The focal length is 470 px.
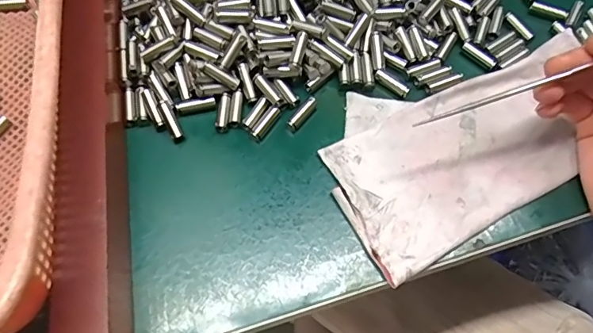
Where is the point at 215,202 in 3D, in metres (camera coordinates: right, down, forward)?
(-0.047, 0.021, 0.273)

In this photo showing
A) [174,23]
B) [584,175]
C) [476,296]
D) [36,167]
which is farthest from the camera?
[476,296]

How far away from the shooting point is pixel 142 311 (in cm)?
24.8

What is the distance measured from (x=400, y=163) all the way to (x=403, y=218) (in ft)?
0.114

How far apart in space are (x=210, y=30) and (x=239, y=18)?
0.020 m

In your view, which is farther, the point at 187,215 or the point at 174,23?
the point at 174,23

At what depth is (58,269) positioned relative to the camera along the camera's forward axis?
8.58 inches

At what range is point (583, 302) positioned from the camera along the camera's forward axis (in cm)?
94.8

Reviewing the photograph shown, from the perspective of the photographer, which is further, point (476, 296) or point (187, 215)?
point (476, 296)

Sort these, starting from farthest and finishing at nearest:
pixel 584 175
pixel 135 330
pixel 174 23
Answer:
pixel 174 23 → pixel 584 175 → pixel 135 330

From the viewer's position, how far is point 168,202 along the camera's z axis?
0.900ft

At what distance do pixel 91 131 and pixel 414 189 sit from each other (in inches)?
7.15

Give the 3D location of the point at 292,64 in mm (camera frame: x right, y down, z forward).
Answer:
(-3, -63, 289)

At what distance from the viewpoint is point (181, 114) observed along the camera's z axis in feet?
0.973

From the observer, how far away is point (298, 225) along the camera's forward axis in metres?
0.266

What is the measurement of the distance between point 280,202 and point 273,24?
0.377 feet

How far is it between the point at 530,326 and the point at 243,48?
1.042ft

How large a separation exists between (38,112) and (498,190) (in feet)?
0.782

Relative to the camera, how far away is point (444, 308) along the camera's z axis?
0.389m

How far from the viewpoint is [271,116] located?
0.293m

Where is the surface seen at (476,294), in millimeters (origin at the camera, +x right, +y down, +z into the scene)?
(151, 108, 397)

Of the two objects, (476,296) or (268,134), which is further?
(476,296)

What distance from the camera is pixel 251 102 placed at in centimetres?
29.9
